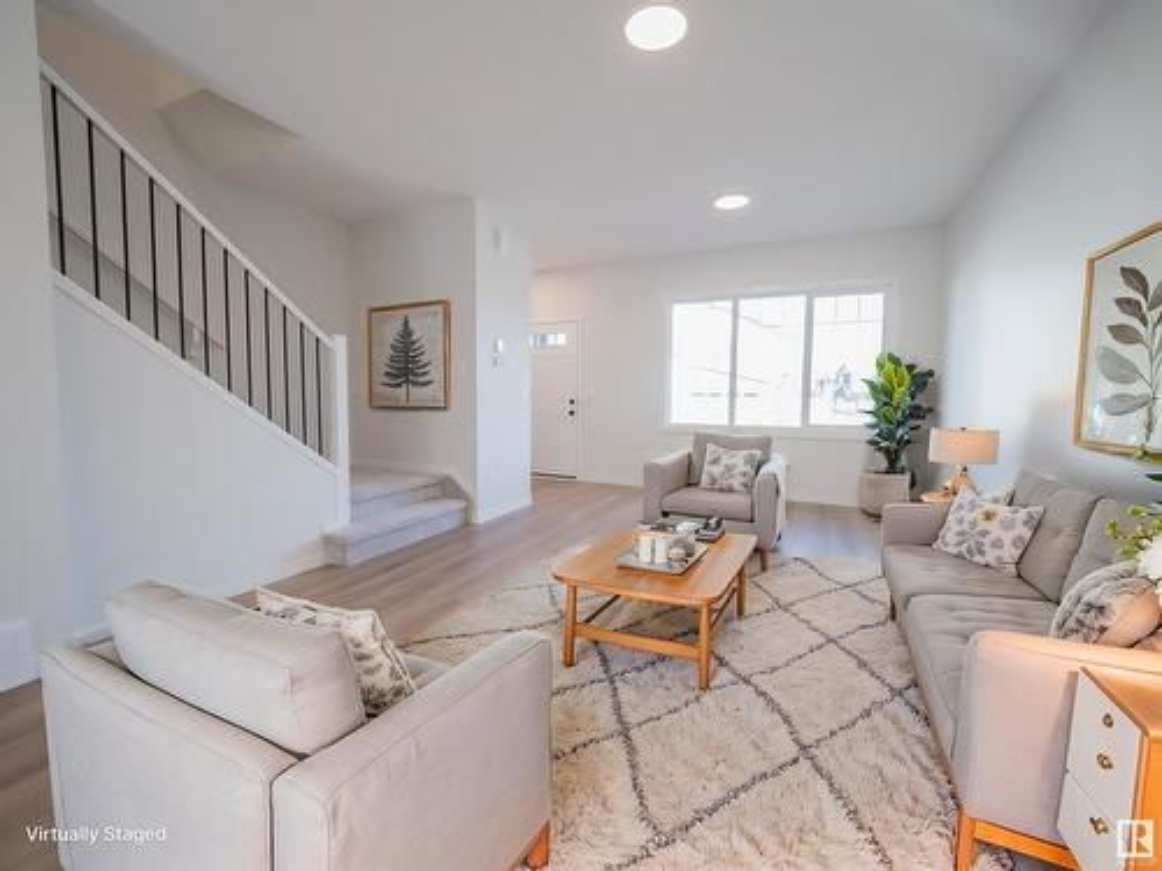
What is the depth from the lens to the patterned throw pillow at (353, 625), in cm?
115.6
